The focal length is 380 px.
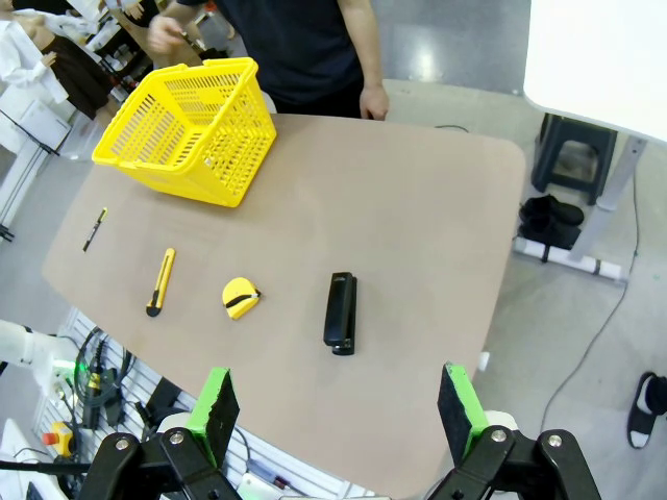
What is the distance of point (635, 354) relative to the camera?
109.8 cm

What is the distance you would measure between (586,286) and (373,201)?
115.5 centimetres

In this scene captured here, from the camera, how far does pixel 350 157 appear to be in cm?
67.8

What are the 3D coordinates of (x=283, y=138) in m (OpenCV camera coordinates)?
(-0.103, -0.253, 0.756)

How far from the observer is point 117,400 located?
31.62 inches

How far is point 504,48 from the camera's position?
1849mm

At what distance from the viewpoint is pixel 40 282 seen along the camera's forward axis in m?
2.393

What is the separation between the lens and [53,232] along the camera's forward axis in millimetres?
2561

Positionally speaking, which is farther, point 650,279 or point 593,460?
point 650,279

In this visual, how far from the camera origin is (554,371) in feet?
3.952

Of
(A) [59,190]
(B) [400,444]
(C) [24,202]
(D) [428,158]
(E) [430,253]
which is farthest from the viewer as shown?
(C) [24,202]

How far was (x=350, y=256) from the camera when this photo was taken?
60.1cm

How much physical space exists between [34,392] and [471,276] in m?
2.788

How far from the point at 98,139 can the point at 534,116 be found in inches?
126.67

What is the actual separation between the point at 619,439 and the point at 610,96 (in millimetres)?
1207

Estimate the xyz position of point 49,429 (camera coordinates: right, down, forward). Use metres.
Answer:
(-0.888, 0.532, 0.856)

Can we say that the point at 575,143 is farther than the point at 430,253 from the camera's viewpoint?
Yes

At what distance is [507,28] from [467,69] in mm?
521

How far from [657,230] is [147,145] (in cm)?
190.4

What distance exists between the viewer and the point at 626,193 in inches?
52.10

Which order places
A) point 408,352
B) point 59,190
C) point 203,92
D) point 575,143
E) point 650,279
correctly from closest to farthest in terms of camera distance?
point 408,352 < point 203,92 < point 650,279 < point 575,143 < point 59,190

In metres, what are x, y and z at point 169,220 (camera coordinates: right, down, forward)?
(-0.363, -0.087, 0.781)

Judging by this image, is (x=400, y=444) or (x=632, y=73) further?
(x=632, y=73)
